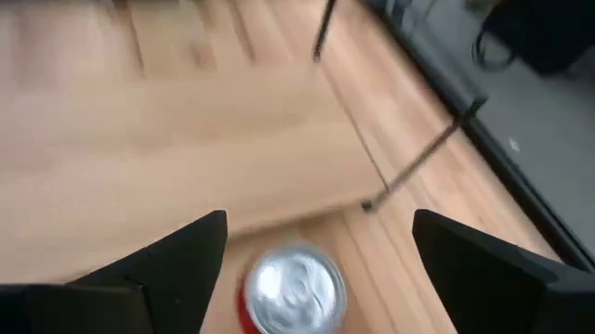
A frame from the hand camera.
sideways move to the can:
left 13 mm
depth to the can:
168 mm
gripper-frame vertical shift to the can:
down 67 mm
